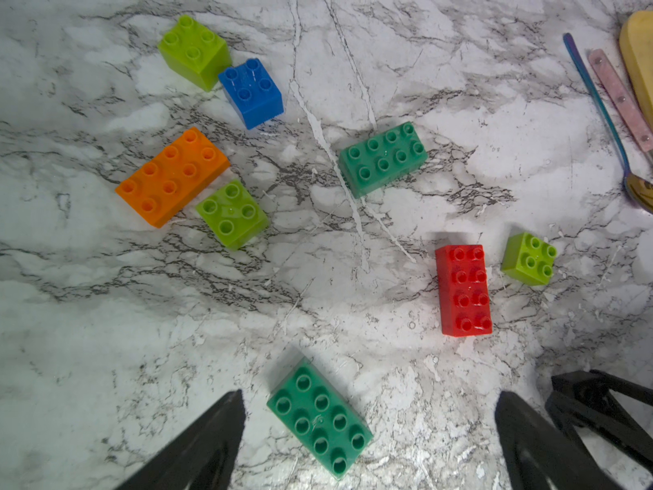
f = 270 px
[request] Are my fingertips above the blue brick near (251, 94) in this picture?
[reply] No.
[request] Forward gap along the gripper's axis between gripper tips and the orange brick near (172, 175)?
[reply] Roughly 11.9 centimetres.
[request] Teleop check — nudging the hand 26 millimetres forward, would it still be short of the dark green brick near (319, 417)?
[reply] Yes.
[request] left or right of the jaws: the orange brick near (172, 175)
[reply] Left.
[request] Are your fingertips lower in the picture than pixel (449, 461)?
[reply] No.
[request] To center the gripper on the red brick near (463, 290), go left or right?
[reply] Right.
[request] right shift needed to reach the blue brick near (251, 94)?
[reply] No.
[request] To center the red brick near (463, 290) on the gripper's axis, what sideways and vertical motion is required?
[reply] 7.1 centimetres to the right; 2.7 centimetres down.
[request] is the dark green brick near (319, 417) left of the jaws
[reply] Yes.
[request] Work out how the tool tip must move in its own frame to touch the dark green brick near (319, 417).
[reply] 2.8 centimetres to the left; 7.3 centimetres down; 4.4 centimetres forward.
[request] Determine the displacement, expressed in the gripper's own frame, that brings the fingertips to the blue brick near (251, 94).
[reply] 7.7 centimetres to the left; 9.2 centimetres up; 14.7 centimetres forward.
